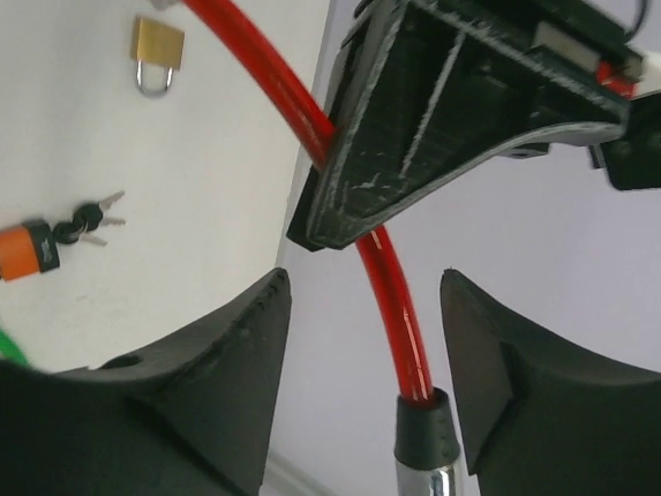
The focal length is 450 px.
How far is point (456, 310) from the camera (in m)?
0.117
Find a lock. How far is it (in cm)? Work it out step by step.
Location: (157, 44)
Endpoints: (151, 97), (160, 22)
Span in pixels = √((160 − 151)² + (97 − 22)²) = 76 px
Actual span ≈ 7.3 cm
Depth = focal length × actual span / span in pixels = 450 × 7.3 / 76 = 43.2 cm
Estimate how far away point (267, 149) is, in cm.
61.4
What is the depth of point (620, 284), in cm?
49.6
